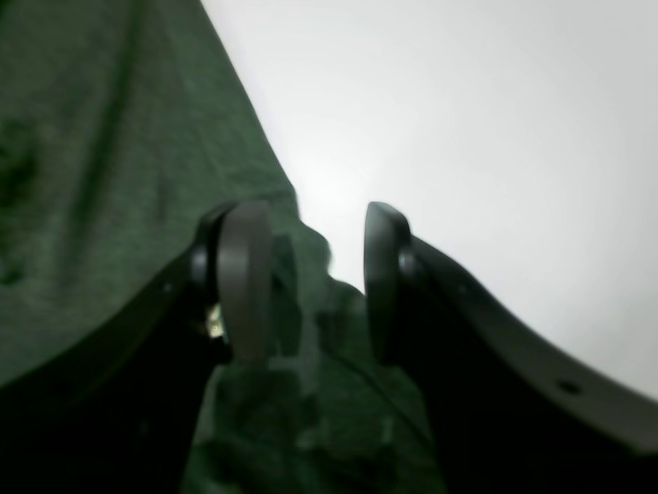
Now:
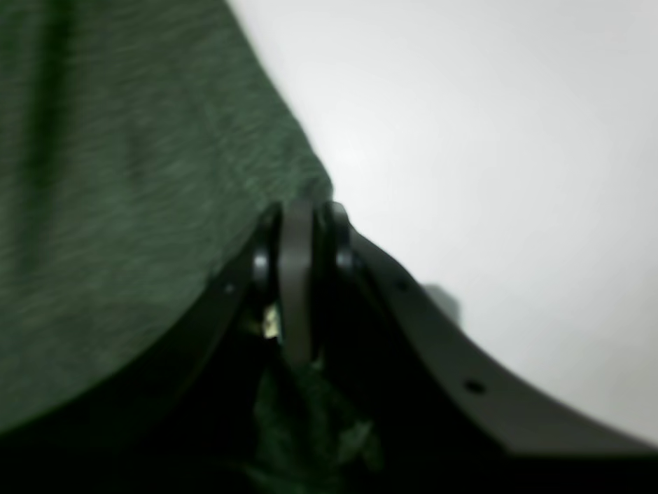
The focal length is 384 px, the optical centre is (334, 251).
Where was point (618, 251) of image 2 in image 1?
[508, 288]
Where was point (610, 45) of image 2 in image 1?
[503, 144]
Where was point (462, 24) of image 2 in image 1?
[402, 125]
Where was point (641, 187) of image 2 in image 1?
[524, 243]
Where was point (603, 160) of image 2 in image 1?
[498, 223]
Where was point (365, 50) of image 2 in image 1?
[333, 140]
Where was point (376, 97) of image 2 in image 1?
[341, 174]
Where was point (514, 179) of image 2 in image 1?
[437, 235]
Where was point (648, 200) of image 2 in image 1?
[529, 252]
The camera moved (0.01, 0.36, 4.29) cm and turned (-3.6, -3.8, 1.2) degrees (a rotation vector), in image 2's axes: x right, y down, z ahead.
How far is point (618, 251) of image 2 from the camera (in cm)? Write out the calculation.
Same point in image 1: (508, 288)
Lens distortion: small
Corrected for the turn = (508, 288) rotated by (3.6, 3.8, -1.2) degrees = (539, 261)
Disparity in x = 539 - 618 = -79 px
Pixels from centre = 539 - 334 = 205 px
Depth = (focal length * move right - pixels from centre * move ahead) / disparity = (384 * 0.01 - 205 * 4.29) / (-79) = (3.84 - 879.45) / (-79) = -875.61 / (-79) = 11.1 cm
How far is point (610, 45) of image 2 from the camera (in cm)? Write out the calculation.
Same point in image 1: (503, 144)
Lens distortion: small
Corrected for the turn = (503, 144) rotated by (3.6, 3.8, -1.2) degrees = (536, 109)
Disparity in x = 536 - 610 = -74 px
Pixels from centre = 536 - 334 = 202 px
Depth = (focal length * move right - pixels from centre * move ahead) / disparity = (384 * 0.01 - 202 * 4.29) / (-74) = (3.84 - 866.58) / (-74) = -862.74 / (-74) = 11.7 cm
